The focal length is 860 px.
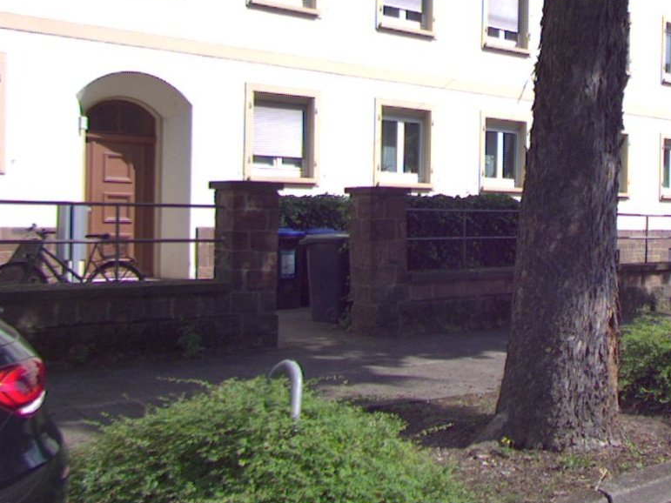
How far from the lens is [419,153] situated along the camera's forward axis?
58.2 ft

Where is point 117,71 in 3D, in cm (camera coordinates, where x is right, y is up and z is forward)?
(-338, 275, 1422)

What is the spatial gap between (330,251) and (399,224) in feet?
4.17

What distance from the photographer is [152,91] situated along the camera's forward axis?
1479 centimetres

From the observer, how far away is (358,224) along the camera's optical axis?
9858 millimetres

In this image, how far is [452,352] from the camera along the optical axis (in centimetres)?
845

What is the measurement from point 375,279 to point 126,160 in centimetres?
692

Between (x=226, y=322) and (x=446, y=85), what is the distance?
1035 cm

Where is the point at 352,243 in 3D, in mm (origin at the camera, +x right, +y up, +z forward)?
(218, 92, 9893)

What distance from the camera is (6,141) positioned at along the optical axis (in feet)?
43.8

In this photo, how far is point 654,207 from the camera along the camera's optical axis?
2146cm

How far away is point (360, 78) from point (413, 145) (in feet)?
6.70

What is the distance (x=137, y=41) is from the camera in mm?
14280

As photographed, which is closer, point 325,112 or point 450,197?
point 450,197

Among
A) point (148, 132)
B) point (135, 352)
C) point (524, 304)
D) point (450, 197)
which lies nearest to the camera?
point (524, 304)

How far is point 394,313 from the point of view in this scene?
31.8ft

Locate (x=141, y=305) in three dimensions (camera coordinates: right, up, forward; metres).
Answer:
(-1.73, -0.46, 8.21)

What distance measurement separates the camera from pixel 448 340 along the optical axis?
9.23 metres

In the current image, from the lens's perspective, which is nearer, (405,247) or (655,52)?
(405,247)

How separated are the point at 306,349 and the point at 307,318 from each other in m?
2.26

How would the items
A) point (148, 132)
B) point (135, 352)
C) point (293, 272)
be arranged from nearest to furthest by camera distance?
point (135, 352)
point (293, 272)
point (148, 132)

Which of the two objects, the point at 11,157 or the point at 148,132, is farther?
the point at 148,132

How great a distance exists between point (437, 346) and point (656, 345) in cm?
278
